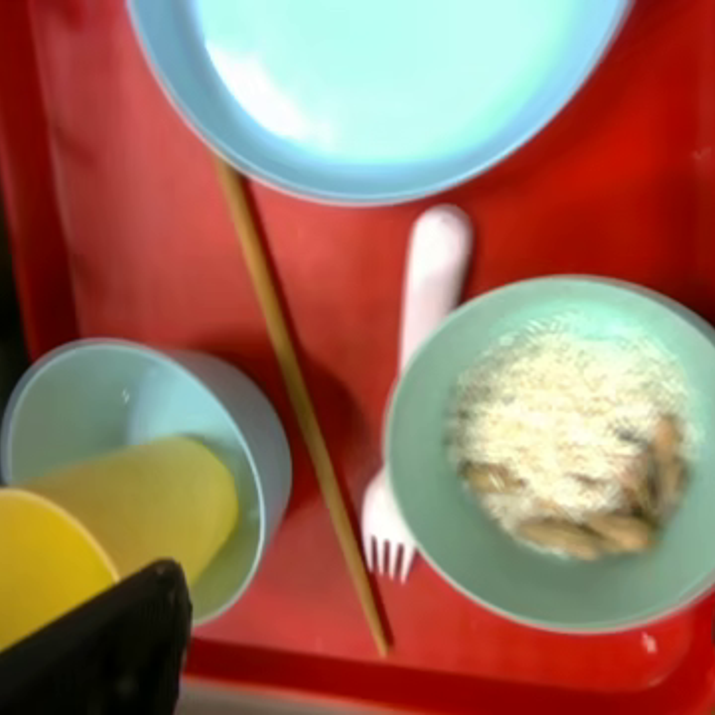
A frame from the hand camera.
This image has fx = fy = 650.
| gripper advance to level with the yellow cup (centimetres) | 10.9 |
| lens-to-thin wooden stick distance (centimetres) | 26.1 |
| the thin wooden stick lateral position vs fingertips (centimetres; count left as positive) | 8.7 |
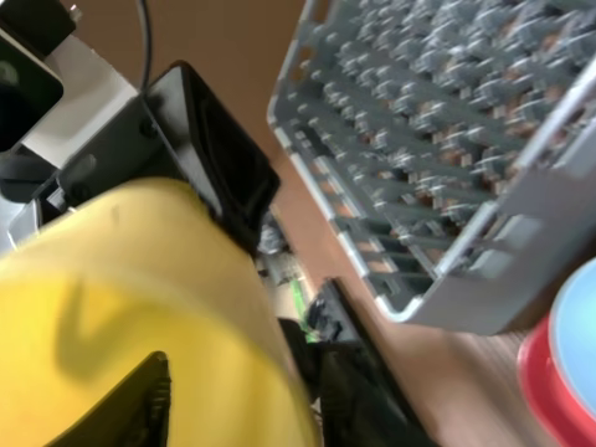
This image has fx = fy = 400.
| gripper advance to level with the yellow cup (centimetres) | 0.9 |
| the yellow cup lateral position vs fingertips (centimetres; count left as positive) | 5.7 |
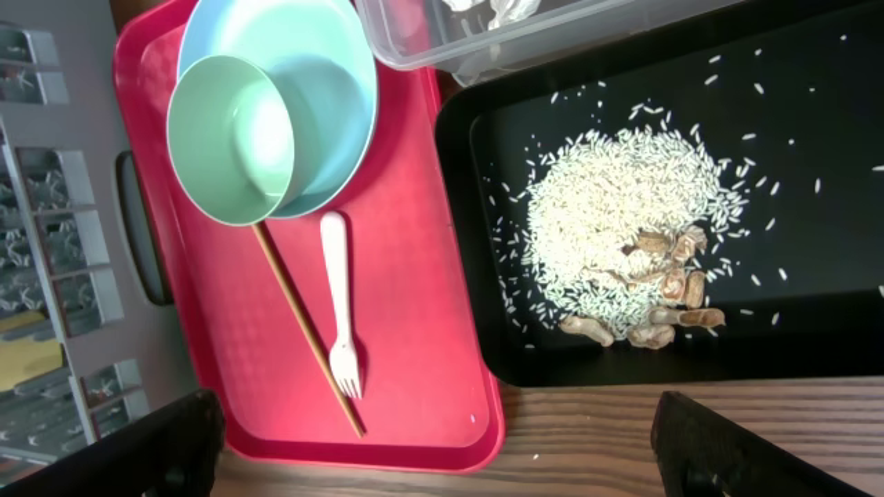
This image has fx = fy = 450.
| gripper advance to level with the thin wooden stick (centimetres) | 24.5 |
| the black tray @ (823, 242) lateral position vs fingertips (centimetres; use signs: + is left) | -20.8 |
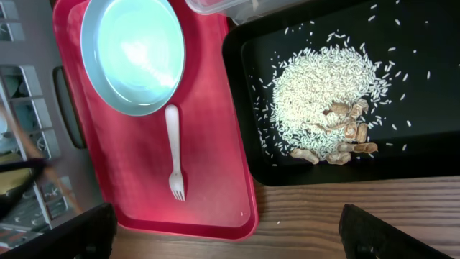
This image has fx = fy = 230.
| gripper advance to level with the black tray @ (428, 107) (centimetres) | 15.2 |
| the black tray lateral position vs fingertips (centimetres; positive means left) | -20.3 |
